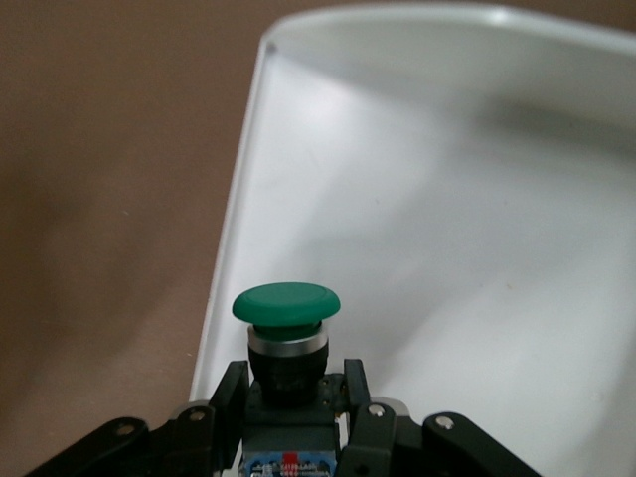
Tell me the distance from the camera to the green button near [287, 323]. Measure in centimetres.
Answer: 12.5
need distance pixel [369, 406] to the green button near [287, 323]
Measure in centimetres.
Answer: 3.6
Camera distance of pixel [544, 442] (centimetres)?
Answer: 21.7
